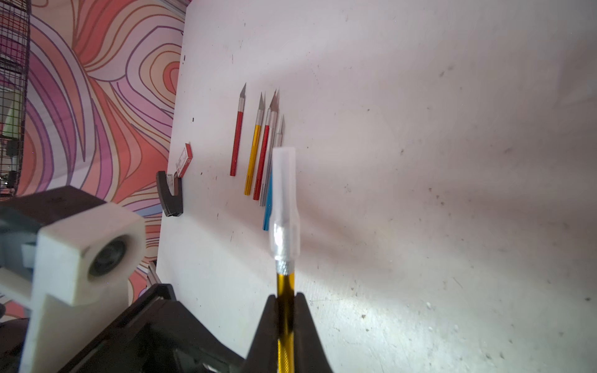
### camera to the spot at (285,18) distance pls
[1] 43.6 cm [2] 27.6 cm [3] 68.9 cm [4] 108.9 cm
2

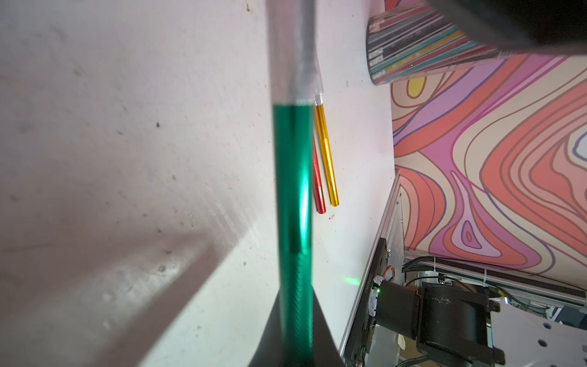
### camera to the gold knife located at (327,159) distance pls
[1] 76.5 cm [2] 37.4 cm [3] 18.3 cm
3

